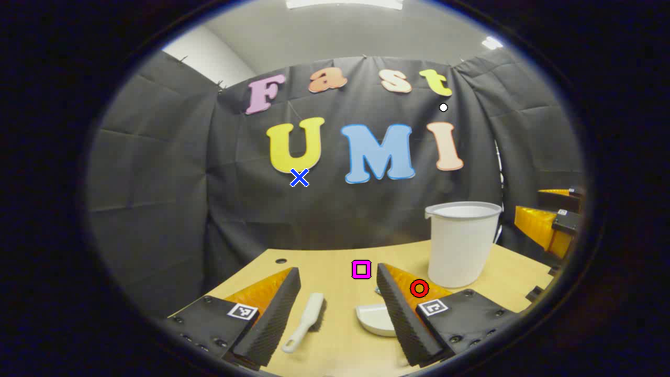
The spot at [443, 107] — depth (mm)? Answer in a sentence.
It's about 843 millimetres away.
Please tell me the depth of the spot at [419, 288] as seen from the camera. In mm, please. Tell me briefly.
122 millimetres.
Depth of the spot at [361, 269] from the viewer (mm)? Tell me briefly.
Around 696 millimetres.
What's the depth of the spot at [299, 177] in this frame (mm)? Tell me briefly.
Roughly 951 millimetres.
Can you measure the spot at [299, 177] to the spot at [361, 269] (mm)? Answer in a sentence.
I get 655 millimetres.
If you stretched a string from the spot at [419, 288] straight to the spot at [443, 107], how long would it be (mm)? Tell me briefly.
roughly 1258 millimetres
